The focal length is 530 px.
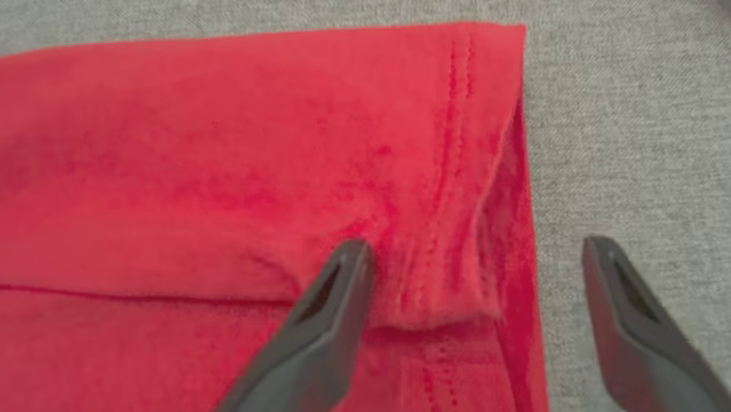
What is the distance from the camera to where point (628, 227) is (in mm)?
122

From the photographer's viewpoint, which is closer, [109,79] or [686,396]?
[686,396]

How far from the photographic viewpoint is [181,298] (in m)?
0.12

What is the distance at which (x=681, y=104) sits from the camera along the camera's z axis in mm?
130

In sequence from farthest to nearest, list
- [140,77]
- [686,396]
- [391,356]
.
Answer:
[140,77] → [391,356] → [686,396]

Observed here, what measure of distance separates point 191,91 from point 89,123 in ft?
0.08

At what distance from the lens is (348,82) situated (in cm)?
12.8

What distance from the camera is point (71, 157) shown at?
0.440 ft

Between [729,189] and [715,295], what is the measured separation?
2.8 cm

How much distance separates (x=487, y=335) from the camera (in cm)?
11.5

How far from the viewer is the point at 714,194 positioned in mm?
121

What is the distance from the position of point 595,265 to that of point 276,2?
0.395 ft

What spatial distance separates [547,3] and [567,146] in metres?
0.05

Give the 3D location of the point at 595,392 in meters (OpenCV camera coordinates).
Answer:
(0.052, 0.043, 0.114)

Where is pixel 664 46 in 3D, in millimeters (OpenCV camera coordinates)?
(83, -45, 136)

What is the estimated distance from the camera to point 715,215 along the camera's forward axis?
119mm

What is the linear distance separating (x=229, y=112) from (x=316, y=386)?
74mm

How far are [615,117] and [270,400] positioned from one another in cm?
11.0

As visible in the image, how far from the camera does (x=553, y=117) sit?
0.14 m

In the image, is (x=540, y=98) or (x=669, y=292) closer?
(x=669, y=292)

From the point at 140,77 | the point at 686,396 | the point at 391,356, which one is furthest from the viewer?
the point at 140,77

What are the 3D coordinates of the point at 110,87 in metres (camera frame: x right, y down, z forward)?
(-0.059, -0.028, 0.136)

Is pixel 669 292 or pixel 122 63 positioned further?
pixel 122 63
